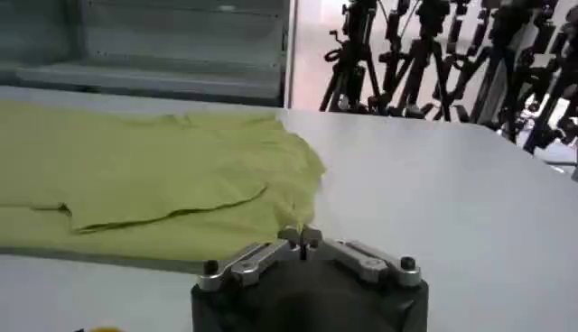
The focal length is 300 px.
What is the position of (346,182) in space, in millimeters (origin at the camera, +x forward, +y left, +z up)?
(339, -61, -12)

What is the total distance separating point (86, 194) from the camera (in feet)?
0.930

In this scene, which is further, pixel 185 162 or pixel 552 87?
pixel 552 87

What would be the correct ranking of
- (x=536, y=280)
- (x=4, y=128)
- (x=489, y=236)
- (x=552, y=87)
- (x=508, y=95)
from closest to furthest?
(x=536, y=280)
(x=489, y=236)
(x=4, y=128)
(x=508, y=95)
(x=552, y=87)

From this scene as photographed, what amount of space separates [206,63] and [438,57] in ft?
3.059

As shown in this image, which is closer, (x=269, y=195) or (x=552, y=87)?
(x=269, y=195)

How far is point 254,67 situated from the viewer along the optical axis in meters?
1.284

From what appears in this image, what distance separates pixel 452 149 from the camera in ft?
1.493

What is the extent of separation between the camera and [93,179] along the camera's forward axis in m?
0.311

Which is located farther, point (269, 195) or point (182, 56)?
point (182, 56)

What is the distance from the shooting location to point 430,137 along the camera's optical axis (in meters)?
0.495

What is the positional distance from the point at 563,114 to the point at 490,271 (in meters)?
1.242

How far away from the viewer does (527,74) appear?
97.7cm

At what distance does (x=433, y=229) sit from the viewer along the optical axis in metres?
0.272

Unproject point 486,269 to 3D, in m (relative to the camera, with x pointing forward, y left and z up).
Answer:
(0.231, -0.151, -0.076)

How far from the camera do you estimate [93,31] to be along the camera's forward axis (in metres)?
1.288

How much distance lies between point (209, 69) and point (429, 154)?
989mm

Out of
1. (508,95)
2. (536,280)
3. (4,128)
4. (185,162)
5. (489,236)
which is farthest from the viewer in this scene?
(508,95)

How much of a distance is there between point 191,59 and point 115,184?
3.870 ft

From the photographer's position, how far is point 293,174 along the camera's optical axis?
13.45 inches

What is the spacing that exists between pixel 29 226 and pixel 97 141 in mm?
182

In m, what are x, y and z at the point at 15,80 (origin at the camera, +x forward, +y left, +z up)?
(1.027, 0.959, 0.315)

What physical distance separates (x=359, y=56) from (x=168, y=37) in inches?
33.11
